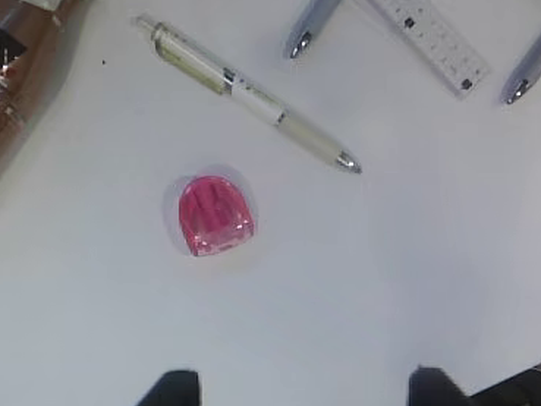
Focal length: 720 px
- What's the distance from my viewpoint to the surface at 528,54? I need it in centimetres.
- Somewhere near 43.9 cm.
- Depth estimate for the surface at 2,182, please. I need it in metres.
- Close to 0.390 m.
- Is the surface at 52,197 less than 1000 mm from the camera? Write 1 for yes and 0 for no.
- 1
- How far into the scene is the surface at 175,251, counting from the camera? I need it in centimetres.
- I'd say 39.6 cm.
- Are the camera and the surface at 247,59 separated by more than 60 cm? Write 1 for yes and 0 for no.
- 0
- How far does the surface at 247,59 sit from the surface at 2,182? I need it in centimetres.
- I get 15.0 cm.
